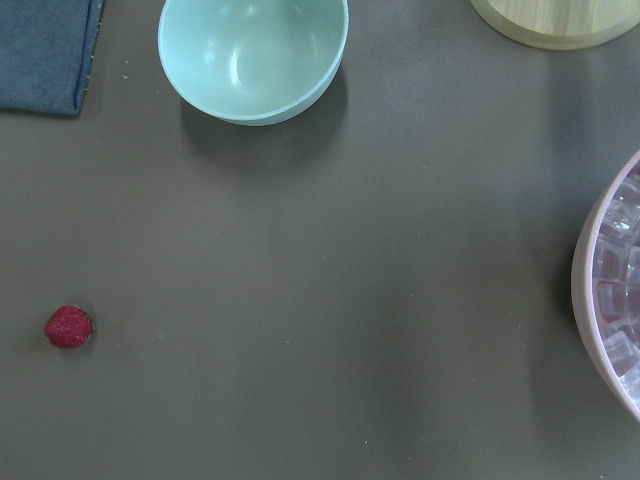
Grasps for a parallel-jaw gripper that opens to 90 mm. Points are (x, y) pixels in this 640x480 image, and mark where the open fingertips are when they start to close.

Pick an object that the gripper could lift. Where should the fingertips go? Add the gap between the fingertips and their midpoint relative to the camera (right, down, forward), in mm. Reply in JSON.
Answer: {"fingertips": [[75, 284], [80, 369]], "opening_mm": 66, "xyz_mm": [-189, 68, 359]}

